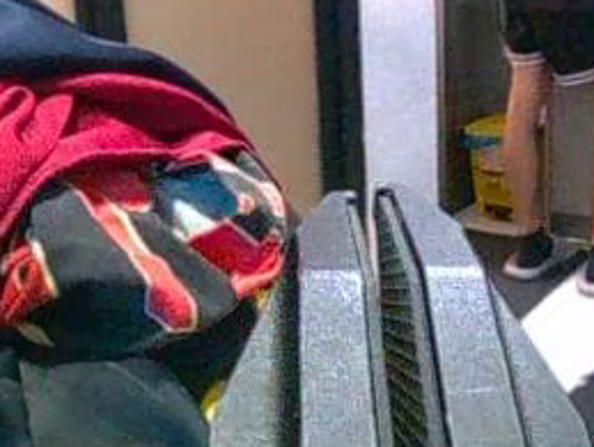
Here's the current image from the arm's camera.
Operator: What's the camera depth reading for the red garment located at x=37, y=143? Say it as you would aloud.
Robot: two hundred seventy-two millimetres
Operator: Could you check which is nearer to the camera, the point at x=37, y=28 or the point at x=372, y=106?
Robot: the point at x=37, y=28
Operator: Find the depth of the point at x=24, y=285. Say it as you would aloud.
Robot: two hundred thirty-seven millimetres
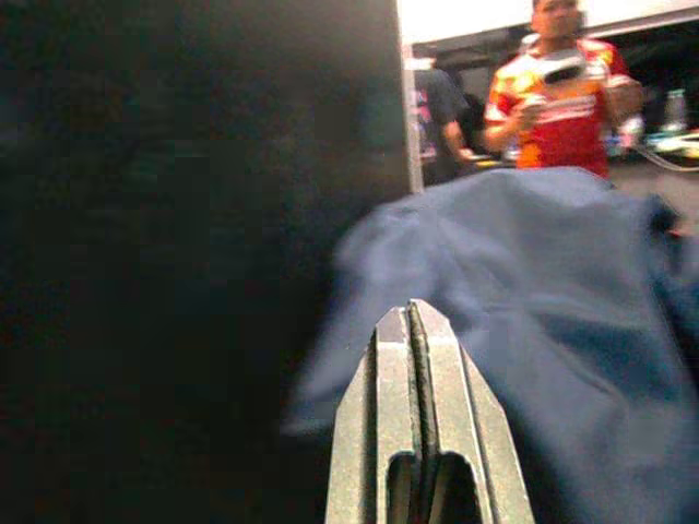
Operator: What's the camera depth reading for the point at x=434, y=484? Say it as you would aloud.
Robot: sixty-seven millimetres
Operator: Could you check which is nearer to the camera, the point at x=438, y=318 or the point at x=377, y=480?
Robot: the point at x=377, y=480
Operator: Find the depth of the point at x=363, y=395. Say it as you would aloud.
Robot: seventy-five millimetres
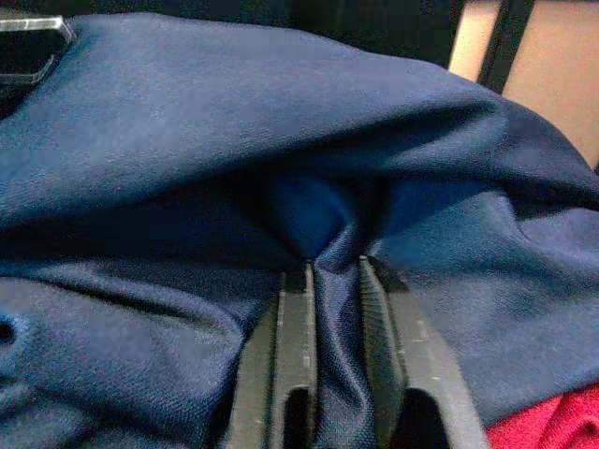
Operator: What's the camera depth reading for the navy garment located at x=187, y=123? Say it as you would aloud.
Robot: eighty-three millimetres
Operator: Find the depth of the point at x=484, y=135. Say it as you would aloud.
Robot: one hundred millimetres
